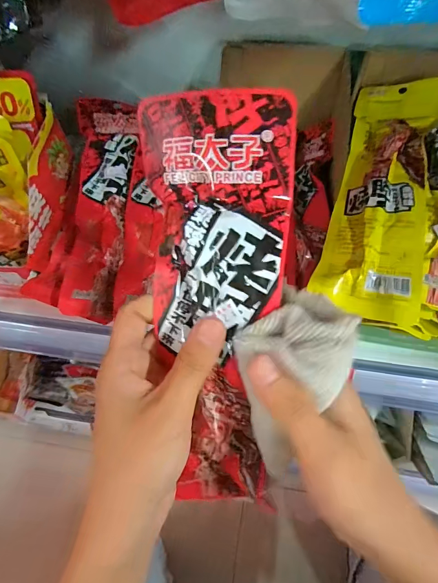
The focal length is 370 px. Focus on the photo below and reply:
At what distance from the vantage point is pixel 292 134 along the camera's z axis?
16.7cm

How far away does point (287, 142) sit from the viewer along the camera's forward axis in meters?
0.167

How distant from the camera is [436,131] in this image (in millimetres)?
333

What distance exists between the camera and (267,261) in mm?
184

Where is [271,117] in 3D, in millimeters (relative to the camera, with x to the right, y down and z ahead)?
(23, -77, 165)

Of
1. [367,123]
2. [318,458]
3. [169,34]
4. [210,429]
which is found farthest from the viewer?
[169,34]

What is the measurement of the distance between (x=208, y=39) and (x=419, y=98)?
233mm

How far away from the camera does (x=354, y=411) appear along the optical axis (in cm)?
17.9

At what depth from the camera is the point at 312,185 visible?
38.6cm

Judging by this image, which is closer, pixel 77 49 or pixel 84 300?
pixel 84 300

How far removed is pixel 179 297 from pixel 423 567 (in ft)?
0.551

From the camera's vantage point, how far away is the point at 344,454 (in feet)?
0.534

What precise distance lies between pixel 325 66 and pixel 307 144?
2.97 inches

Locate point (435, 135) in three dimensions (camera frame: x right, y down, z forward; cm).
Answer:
(19.3, -14.0, 33.2)

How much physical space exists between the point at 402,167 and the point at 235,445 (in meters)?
0.262

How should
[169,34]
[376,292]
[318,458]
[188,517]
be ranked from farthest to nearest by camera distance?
[188,517], [169,34], [376,292], [318,458]

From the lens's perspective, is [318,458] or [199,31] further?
[199,31]

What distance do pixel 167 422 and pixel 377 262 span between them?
19.2 centimetres

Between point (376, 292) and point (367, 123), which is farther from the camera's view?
point (367, 123)

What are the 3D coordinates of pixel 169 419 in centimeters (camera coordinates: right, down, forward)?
(-2.4, 6.2, 17.8)

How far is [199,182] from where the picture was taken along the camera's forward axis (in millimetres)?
180

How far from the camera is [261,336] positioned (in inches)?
7.18

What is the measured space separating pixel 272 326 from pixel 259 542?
707 mm
